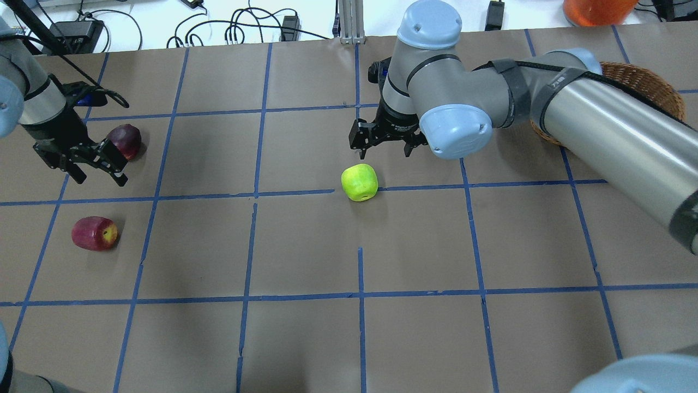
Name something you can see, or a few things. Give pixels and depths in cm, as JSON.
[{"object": "red apple", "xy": [92, 233], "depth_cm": 80.0}, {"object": "aluminium frame post", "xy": [350, 12], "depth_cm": 97.5}]
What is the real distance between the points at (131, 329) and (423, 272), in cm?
61.3
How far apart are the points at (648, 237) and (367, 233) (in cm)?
59.2
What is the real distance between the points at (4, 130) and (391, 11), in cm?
107.0
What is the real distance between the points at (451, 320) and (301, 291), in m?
0.31
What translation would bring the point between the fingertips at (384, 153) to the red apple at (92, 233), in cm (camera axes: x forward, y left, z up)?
4.0, 60.8, -16.4
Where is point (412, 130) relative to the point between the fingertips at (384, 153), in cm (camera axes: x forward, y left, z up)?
-12.3, -3.7, 2.3
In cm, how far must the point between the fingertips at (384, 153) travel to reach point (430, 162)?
18.8
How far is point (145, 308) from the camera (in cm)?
79.7
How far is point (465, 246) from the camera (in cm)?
81.7
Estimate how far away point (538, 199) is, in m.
0.85
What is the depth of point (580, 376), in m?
0.70
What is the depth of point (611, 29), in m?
1.04
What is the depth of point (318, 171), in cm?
91.0
